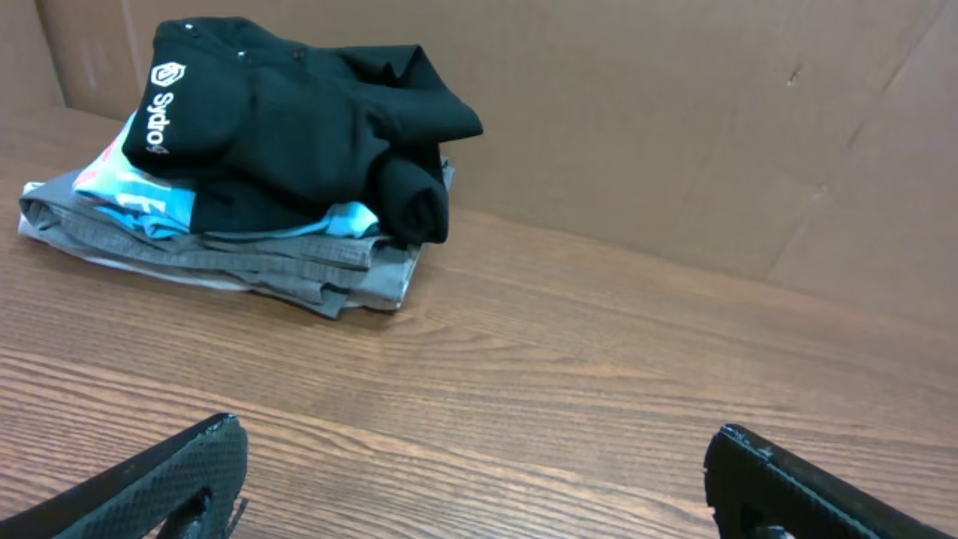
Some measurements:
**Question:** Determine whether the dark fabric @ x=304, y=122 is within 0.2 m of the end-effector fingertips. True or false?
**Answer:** False.

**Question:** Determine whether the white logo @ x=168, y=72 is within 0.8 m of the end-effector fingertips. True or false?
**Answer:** True.

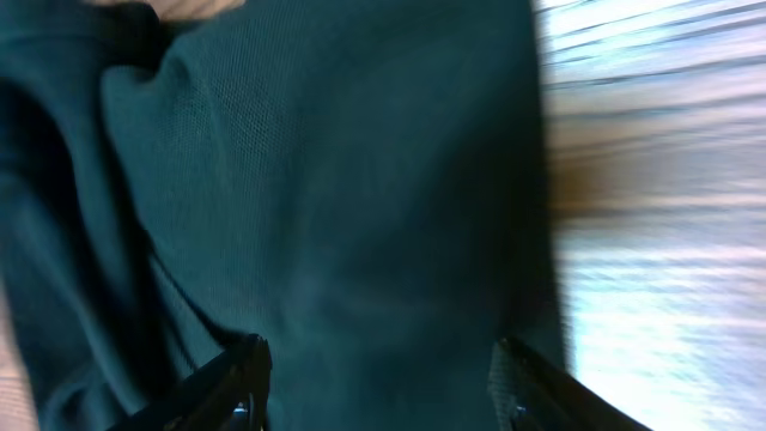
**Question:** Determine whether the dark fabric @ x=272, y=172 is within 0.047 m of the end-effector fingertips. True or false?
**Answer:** False.

